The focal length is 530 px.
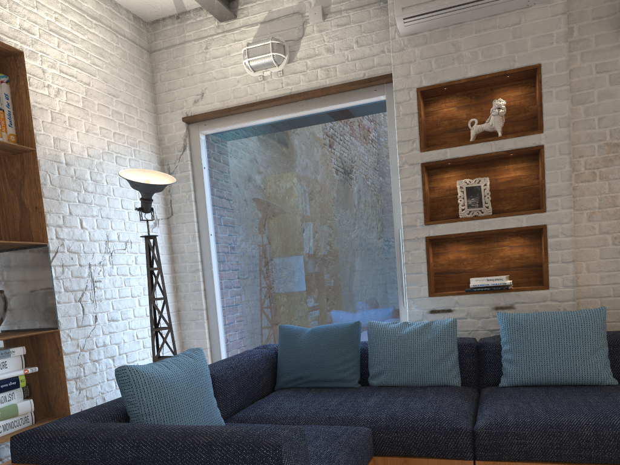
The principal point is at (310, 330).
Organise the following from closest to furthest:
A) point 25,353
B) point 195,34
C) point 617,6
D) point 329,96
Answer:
1. point 25,353
2. point 617,6
3. point 329,96
4. point 195,34

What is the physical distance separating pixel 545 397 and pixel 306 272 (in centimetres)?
191

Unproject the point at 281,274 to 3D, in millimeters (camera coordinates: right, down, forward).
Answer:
(-207, -415, 3886)

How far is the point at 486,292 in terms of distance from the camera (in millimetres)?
3164

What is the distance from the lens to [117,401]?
212cm

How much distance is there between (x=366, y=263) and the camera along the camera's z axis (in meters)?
3.66

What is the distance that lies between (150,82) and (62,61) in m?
0.88

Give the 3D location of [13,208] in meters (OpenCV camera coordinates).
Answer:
(-1.39, -0.57, 2.48)

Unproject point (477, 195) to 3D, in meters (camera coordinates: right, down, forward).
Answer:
(1.01, -0.82, 3.20)

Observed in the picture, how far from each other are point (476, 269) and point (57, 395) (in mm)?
2492

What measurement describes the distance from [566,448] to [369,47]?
2.70 metres

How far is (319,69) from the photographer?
11.5 feet

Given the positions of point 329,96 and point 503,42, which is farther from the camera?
point 329,96

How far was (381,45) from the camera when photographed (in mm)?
3360

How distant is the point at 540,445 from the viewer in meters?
2.14

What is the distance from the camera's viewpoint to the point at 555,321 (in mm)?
2703

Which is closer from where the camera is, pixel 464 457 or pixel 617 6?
pixel 464 457

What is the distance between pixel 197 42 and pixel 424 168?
1.94 meters

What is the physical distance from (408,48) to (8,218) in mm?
2408

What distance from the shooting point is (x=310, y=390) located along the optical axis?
3.08 meters

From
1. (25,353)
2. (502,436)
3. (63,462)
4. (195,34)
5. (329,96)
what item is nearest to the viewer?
(63,462)

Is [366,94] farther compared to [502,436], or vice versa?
[366,94]

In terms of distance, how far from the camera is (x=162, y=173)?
3282mm
